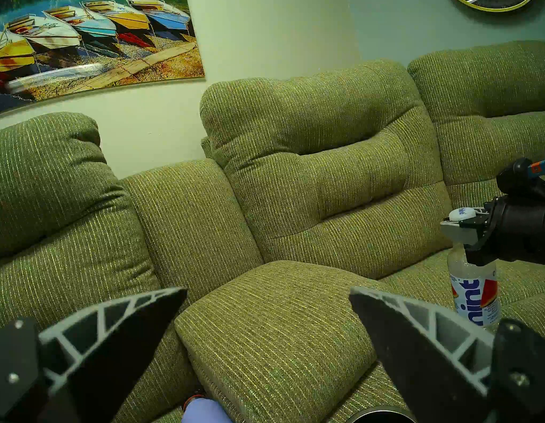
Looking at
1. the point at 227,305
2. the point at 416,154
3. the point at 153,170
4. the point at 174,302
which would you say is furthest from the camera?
the point at 416,154

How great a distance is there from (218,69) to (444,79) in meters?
0.849

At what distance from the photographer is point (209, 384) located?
37.4cm

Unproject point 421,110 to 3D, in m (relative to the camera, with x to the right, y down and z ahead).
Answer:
(0.489, -0.332, 0.813)

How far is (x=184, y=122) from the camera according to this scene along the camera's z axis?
97.7 cm

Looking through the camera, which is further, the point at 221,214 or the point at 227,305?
the point at 221,214

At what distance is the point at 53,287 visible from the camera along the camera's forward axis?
0.393 m

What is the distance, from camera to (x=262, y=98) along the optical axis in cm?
70.5

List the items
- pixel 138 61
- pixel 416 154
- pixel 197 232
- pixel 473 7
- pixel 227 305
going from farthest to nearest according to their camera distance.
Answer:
pixel 473 7
pixel 138 61
pixel 416 154
pixel 197 232
pixel 227 305

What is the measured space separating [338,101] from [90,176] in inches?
26.51

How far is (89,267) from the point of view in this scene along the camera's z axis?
0.436 m

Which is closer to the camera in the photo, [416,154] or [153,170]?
[153,170]

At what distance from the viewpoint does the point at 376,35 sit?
1436 millimetres

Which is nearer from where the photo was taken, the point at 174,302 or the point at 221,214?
the point at 174,302

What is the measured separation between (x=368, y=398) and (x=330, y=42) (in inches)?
65.40

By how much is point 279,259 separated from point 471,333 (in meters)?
0.647

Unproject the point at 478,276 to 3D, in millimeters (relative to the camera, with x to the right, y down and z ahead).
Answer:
(263, 82, 298)

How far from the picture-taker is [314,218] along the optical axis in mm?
719

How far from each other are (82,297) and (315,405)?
419 millimetres

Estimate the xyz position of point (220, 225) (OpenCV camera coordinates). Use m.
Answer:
(-0.141, 0.038, 0.702)

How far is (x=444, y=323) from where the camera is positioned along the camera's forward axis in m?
0.070

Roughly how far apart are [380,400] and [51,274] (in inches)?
22.04

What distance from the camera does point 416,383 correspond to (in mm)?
68
